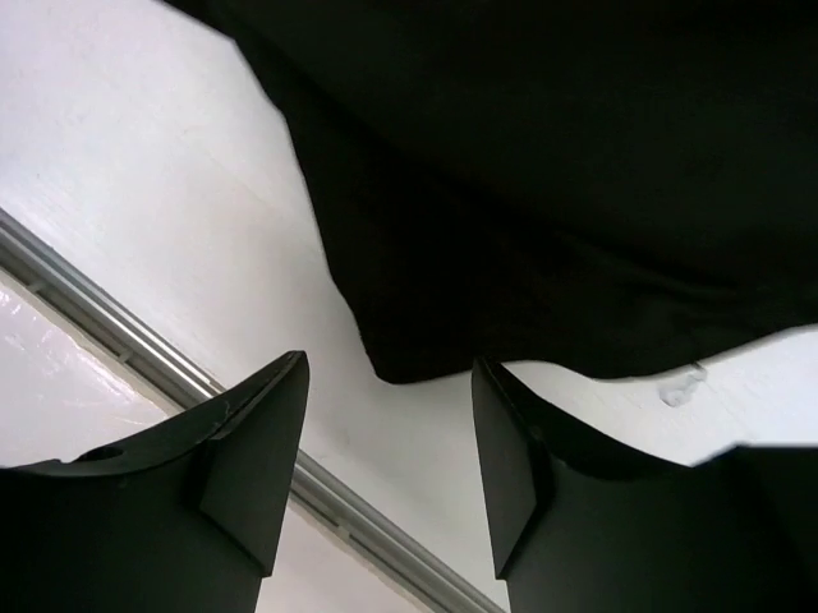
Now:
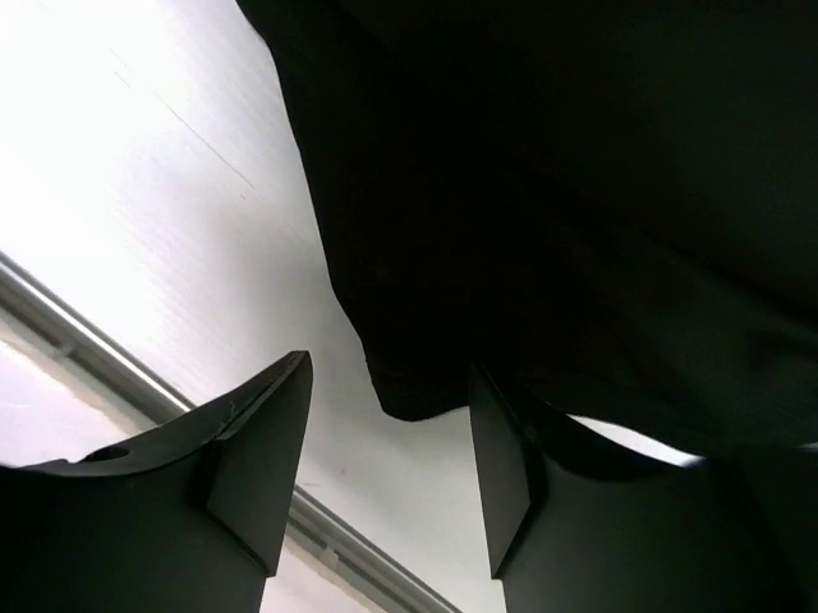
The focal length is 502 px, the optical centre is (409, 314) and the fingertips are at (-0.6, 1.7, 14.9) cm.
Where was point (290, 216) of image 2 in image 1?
[298, 229]
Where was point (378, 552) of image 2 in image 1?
[390, 534]
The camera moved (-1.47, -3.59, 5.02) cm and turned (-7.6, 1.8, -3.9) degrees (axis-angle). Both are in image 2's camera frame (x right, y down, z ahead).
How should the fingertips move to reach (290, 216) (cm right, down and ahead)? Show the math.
In image 1: (298, 229)
Lens distortion: small
Corrected for the turn = (298, 229) rotated by (7.6, -1.8, 3.9) degrees = (286, 149)
Disparity in y = 149 − 216 = -67 px
Pixels from centre = 149 − 314 = -165 px
Depth = (focal length × move down − pixels from centre × move ahead) ÷ disparity = (502 × (-3.59) − (-165) × 5.02) ÷ (-67) = (-1802.18 − (-828.3)) ÷ (-67) = -973.88 ÷ (-67) = 14.5 cm
Right of the camera = (x − centre x) × depth ÷ focal length = (290 − 409) × 14.5 ÷ 502 = -3.4 cm
Down from the camera = (y − centre y) × depth ÷ focal length = (216 − 314) × 14.5 ÷ 502 = -2.8 cm
Offset = (right, down, depth) − fingertips = (-3.4, -2.8, 14.5) − (-0.6, 1.7, 14.9) = (-2.8, -4.5, -0.4) cm
Between the fingers? no
